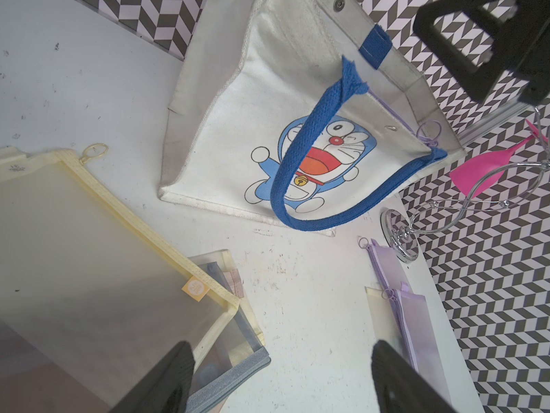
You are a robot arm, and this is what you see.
How far from the tips of my gripper is the cream canvas bag located at (243, 125) (m)? Answer: 0.196
Going 0.043 m along the direction the fingers point: short of the grey-edged pouch located at (232, 372) still? Write 1 for yes and 0 for no. Answer: 1
Sideways and up-down adjustment to point the claw at the grey-edged pouch located at (232, 372) (m)? Positive means right and down. Answer: -0.030, 0.134
